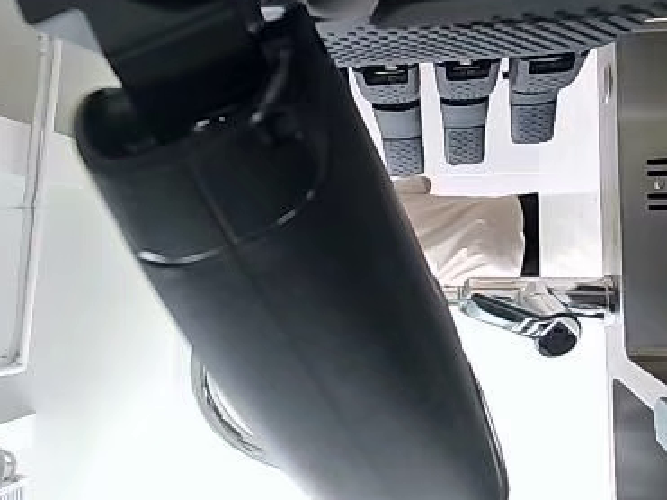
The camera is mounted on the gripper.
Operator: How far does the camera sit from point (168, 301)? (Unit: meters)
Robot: 0.064 m
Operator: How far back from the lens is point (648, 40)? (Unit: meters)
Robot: 0.392 m
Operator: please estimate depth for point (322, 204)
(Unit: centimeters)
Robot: 5.8 cm
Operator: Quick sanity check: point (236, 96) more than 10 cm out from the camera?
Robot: nope
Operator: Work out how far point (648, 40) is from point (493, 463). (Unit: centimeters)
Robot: 43.0 cm
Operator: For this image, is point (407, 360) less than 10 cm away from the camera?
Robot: yep
